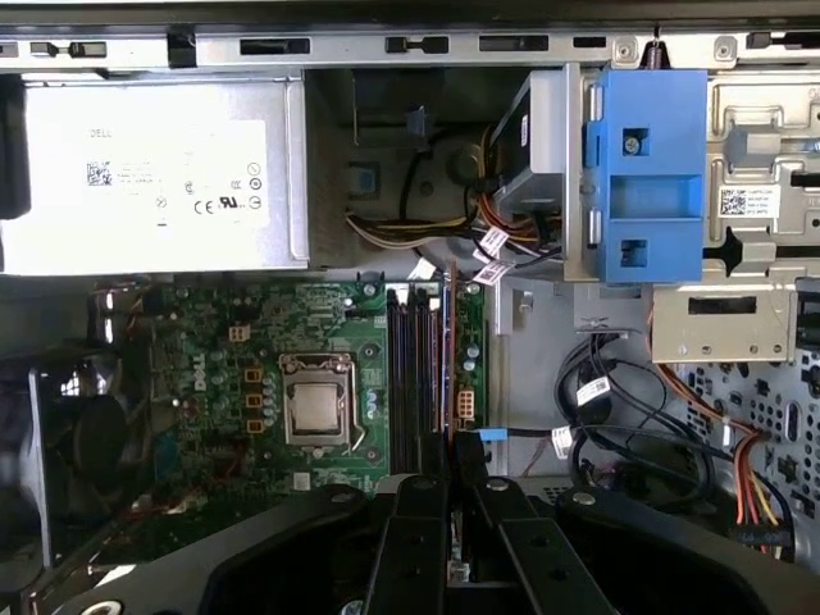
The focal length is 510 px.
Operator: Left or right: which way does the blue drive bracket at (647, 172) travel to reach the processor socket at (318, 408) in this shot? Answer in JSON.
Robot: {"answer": "left"}
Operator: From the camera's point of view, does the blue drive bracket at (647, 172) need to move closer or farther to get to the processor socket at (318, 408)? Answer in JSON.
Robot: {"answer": "farther"}
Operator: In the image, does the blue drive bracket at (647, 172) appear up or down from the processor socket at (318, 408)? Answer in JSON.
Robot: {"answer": "up"}
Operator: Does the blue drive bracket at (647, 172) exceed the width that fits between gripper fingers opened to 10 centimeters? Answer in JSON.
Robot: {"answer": false}
